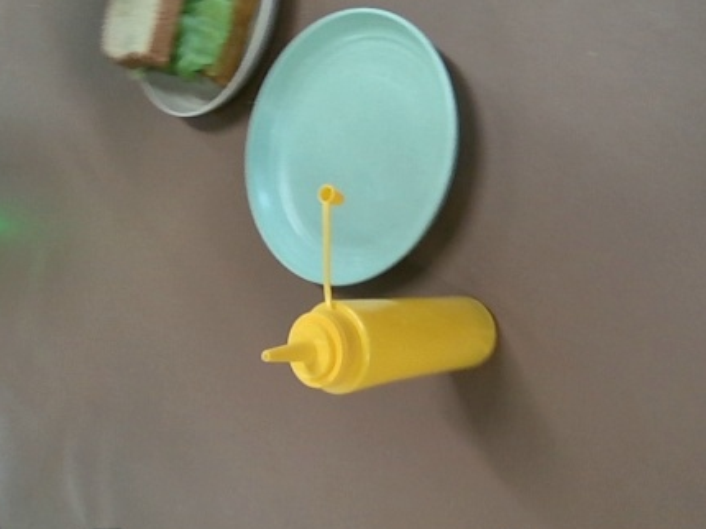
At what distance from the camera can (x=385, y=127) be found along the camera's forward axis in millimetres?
470

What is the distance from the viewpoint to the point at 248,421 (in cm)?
56.4

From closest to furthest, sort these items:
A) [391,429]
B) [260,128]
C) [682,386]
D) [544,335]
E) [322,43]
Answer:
1. [682,386]
2. [544,335]
3. [391,429]
4. [322,43]
5. [260,128]

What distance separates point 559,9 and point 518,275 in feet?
0.532

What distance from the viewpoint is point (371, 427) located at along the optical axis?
47.4cm

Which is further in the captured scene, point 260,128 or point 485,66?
point 260,128

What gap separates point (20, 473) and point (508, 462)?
74.8 centimetres

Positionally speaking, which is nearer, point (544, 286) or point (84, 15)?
point (544, 286)

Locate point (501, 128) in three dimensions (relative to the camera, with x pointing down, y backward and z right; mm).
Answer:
(-86, -414, 95)

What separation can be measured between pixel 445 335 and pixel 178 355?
1.227 feet

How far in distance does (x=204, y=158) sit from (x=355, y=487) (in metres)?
0.337

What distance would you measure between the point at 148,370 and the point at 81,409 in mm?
158

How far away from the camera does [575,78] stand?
1.263 feet

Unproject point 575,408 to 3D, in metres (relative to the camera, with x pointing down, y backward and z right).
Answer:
(0.086, -0.372, 0.133)

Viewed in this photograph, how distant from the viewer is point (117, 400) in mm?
704

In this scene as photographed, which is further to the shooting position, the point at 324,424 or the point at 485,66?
the point at 324,424

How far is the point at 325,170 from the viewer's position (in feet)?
1.659

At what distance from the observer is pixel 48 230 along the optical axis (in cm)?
81.8

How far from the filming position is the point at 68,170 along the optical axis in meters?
0.788

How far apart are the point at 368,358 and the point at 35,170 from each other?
0.711m

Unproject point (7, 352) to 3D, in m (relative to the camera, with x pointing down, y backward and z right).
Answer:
(0.125, -0.894, -0.491)

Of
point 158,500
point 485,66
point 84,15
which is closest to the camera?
point 485,66

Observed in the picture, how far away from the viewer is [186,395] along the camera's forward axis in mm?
624
